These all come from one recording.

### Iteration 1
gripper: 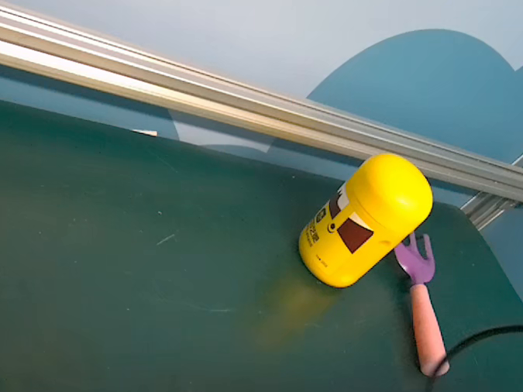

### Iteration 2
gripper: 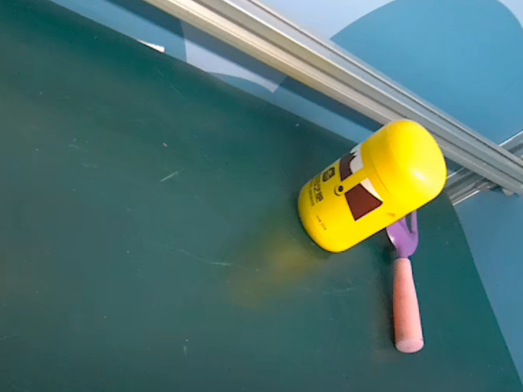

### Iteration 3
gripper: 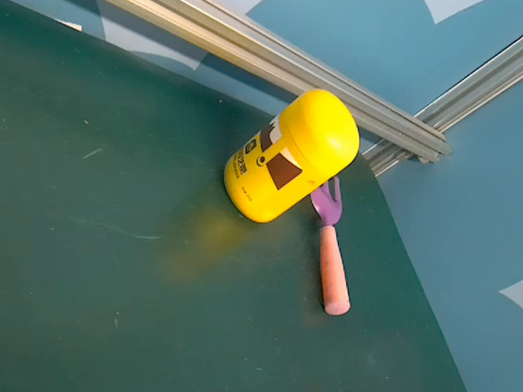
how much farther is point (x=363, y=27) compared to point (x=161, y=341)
0.261 m
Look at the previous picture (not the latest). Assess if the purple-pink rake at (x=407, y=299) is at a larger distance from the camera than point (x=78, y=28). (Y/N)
Y
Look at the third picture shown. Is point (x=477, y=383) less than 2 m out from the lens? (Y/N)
Y
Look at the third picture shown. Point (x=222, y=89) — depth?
0.585 m
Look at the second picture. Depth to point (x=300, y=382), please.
0.397 m
